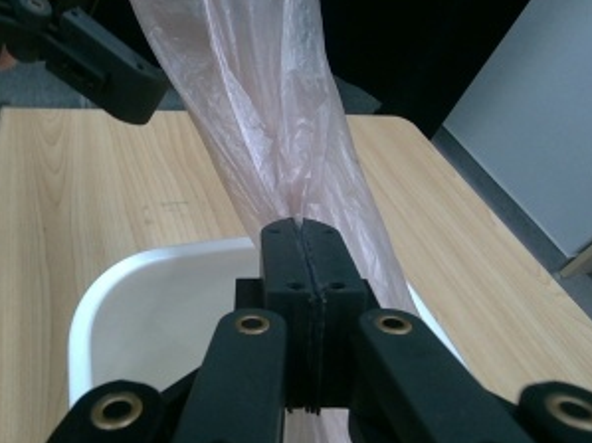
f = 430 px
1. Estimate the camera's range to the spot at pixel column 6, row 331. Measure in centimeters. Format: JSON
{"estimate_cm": 25.8}
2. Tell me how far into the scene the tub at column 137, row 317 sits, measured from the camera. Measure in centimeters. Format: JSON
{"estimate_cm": 15.1}
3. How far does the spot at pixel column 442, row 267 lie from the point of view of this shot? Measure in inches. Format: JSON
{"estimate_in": 17.0}
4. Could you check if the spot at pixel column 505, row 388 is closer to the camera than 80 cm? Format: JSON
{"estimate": true}
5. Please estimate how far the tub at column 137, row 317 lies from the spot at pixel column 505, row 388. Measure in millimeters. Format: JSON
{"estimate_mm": 320}
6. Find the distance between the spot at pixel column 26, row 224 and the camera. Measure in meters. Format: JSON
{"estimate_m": 0.315}
